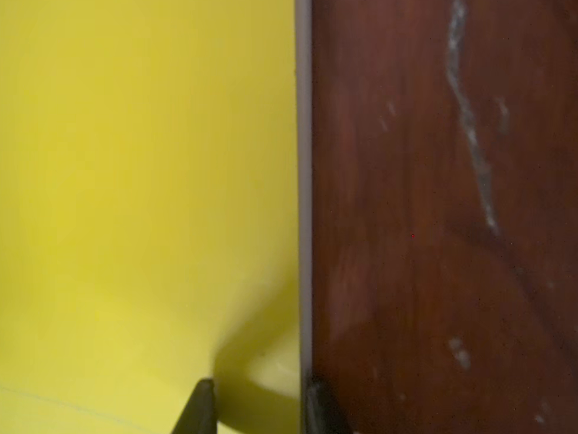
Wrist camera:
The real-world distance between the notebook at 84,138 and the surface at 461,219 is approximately 9.2 cm.
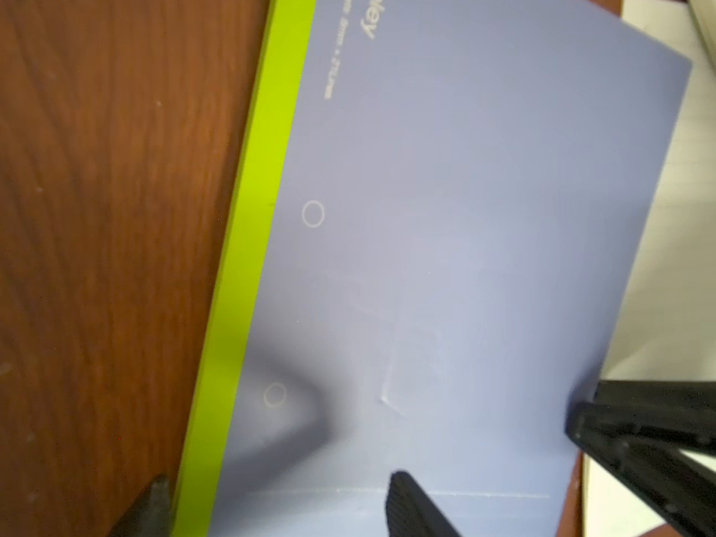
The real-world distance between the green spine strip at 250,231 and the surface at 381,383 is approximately 6.1 cm.
